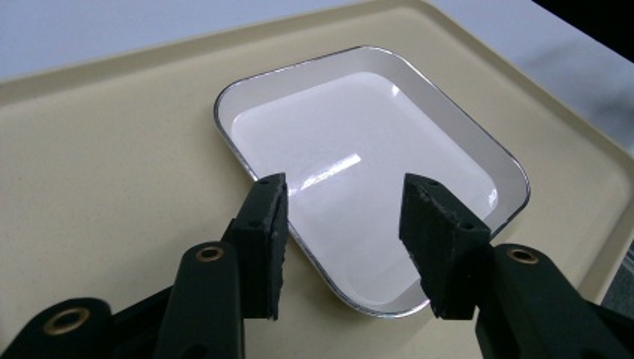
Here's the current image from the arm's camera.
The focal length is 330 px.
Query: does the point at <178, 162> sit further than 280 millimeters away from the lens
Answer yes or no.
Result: No.
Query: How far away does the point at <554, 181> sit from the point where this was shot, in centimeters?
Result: 23.3 centimeters.
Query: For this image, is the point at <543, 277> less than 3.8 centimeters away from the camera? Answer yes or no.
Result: No.
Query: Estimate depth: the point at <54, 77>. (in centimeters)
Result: 17.4 centimeters.
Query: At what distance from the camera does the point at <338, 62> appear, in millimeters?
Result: 235 millimeters.
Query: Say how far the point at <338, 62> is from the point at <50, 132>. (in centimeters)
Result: 17.9 centimeters.
